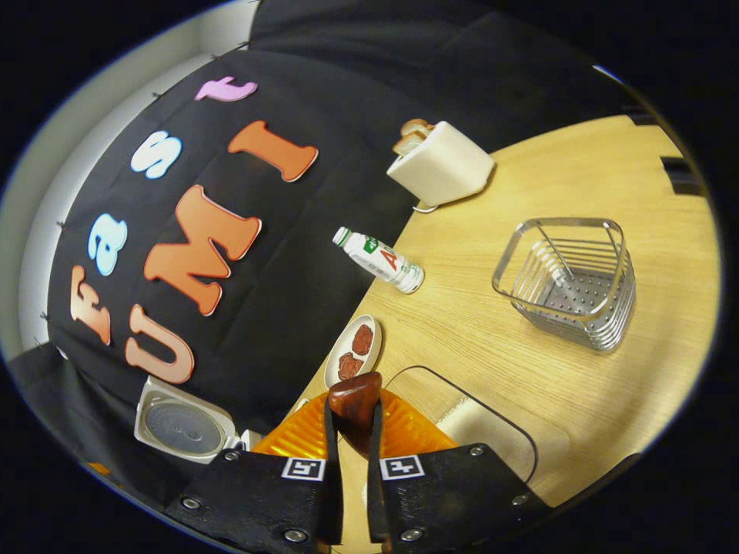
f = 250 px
Depth of the spot at x=421, y=260 from the viewer, in inches? Answer in a sentence.
By my estimate, the spot at x=421, y=260 is 20.6 in from the camera.

Is distance camera to the spot at x=521, y=352 smaller than 16 in? Return a boolean.
true

Which is nearer in depth, the wooden spoon at x=355, y=408 or the spot at x=491, y=342? Answer in a sentence.
Of the wooden spoon at x=355, y=408 and the spot at x=491, y=342, nearest the camera position is the wooden spoon at x=355, y=408.

